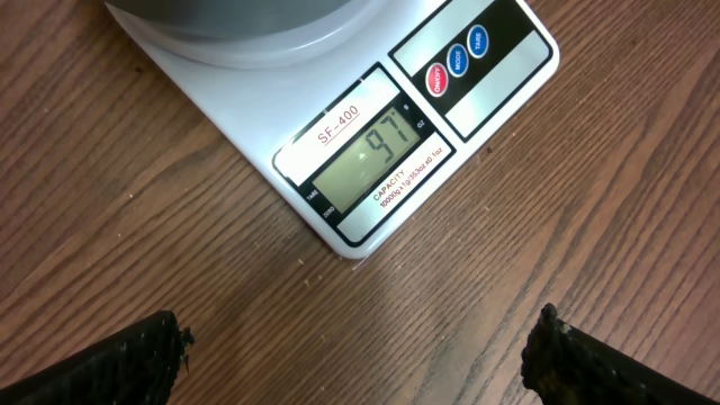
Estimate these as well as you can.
Can u tell how long the display is
=> 5.1 centimeters
Width across the display, please.
=> 2.0 centimeters
The scale located at x=358, y=100 to the display located at x=384, y=144, how far?
=> 2.3 centimeters
